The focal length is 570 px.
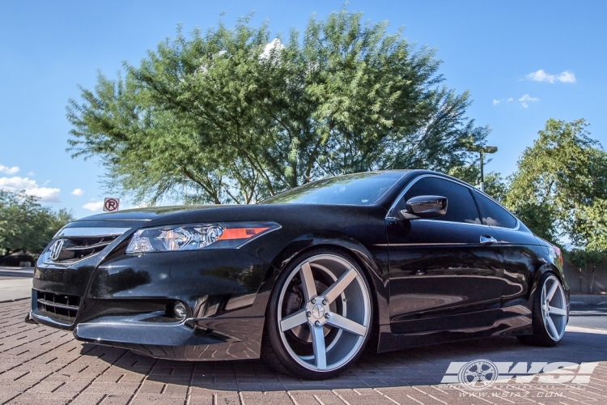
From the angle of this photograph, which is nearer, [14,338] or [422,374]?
[422,374]

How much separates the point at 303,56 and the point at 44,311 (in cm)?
1527

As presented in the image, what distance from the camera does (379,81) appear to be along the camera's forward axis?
17125mm

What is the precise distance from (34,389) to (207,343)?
0.89 meters

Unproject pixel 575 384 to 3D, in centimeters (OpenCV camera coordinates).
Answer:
(168, 112, 353)

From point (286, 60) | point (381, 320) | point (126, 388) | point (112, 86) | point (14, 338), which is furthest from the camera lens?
point (112, 86)

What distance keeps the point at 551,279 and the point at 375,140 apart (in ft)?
41.2

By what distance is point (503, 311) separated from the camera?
14.8ft

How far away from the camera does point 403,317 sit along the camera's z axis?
3645 mm

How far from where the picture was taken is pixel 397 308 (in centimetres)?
360

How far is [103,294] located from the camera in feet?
10.1

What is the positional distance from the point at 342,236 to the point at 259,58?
14968 millimetres

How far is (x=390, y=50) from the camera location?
18.1m

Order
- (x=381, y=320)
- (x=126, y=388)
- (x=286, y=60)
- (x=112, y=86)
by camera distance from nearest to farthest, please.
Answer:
(x=126, y=388), (x=381, y=320), (x=286, y=60), (x=112, y=86)

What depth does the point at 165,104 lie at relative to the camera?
17.6m

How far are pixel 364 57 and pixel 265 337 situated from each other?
51.0 ft

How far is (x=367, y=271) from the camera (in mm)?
3516

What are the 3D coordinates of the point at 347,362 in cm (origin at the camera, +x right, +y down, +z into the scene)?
(26, 94, 337)

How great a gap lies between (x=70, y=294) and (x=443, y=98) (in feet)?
59.0

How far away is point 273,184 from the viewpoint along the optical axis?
20188 mm

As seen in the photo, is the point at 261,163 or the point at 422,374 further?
the point at 261,163

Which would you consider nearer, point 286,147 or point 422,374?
point 422,374

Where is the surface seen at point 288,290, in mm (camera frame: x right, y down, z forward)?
(-87, 510, 3320)
